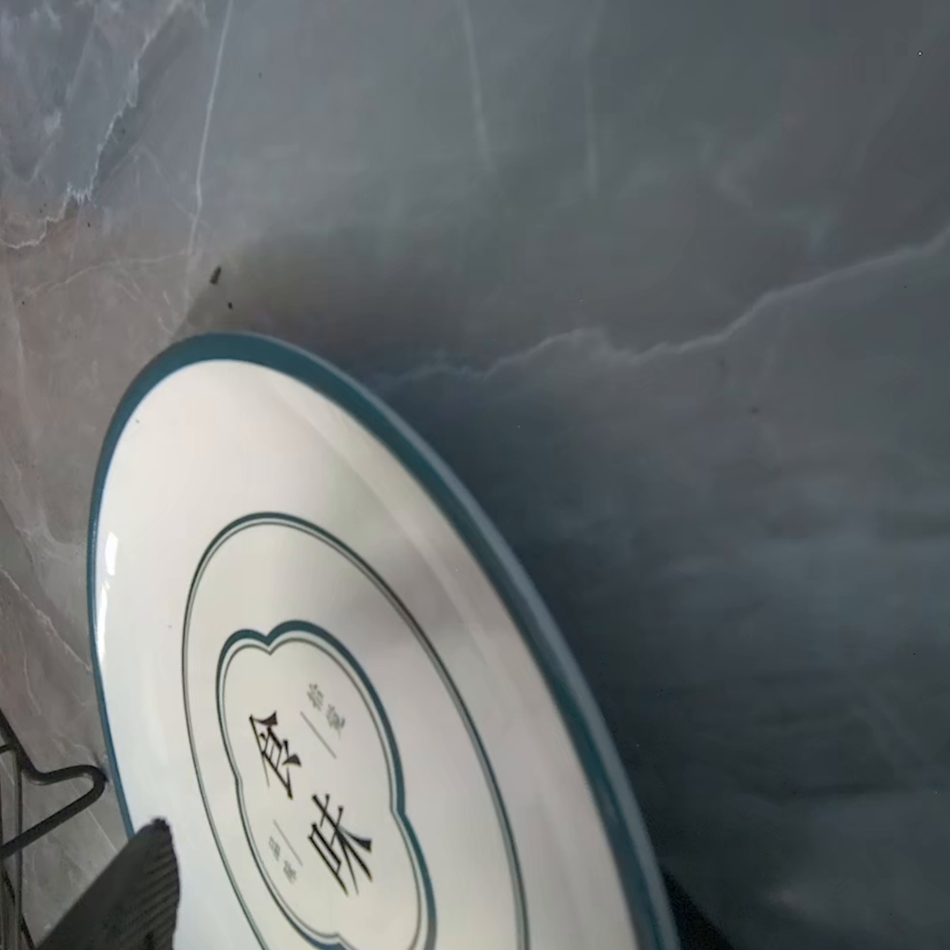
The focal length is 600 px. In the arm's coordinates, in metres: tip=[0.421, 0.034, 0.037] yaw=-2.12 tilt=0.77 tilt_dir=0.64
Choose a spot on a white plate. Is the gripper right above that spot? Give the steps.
White plate: pixel (356, 732)
Going straight down, the gripper lands at: (442, 806)
Offset right in the picture ≈ -0.022 m
Offset up in the picture ≈ 0.004 m
Picture right, in the arm's axes = (cos(yaw), sin(yaw)) = (cos(-2.12), sin(-2.12)) = (-0.522, -0.853)
Picture up, in the arm's axes = (-sin(yaw), cos(yaw)) = (0.853, -0.522)
Move = offset right × picture right + offset up × picture up = -0.022 × (-0.522, -0.853) + 0.004 × (0.853, -0.522) = (0.015, 0.017) m
Target = tip + move = (0.421, 0.034) + (0.015, 0.017) = (0.436, 0.051) m
Length of the move = √(0.015² + 0.017²) = 0.023 m
Lined up (within 0.02 m)? 0.023 ≥ 0.02, so no
